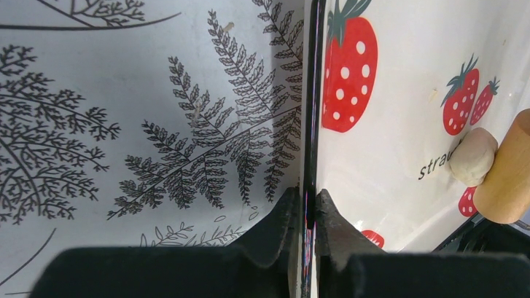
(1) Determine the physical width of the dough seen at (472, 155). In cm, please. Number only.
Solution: 3.0
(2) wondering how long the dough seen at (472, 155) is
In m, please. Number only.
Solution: 0.045
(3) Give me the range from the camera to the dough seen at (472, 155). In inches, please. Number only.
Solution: 9.7
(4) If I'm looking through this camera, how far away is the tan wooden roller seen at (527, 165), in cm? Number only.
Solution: 22.1
